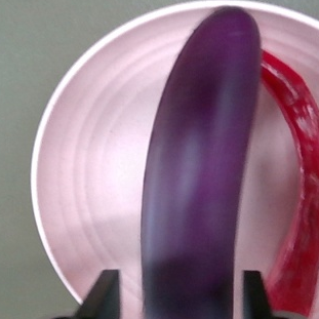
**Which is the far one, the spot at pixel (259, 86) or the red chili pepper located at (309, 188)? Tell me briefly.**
The red chili pepper located at (309, 188) is the farther one.

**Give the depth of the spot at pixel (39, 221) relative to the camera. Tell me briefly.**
0.214 meters from the camera.

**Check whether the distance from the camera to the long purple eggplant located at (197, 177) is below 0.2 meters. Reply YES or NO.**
YES.

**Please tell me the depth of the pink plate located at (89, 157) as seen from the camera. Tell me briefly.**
0.214 meters or so.

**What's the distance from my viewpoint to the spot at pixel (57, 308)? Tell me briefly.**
It's roughly 0.271 meters from the lens.

